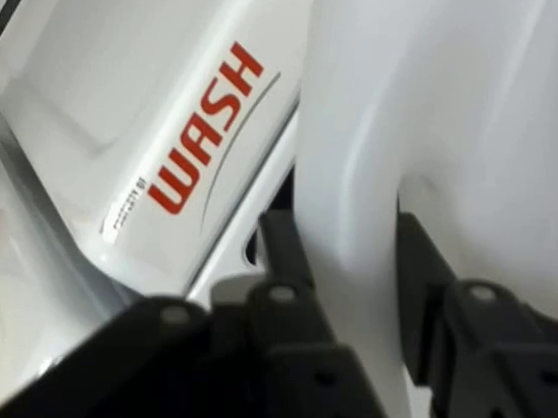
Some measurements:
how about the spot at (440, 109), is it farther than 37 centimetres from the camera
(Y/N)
N.
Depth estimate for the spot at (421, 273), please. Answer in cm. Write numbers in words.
Fourteen centimetres.
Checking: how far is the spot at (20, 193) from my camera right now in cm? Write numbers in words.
Thirty-nine centimetres.
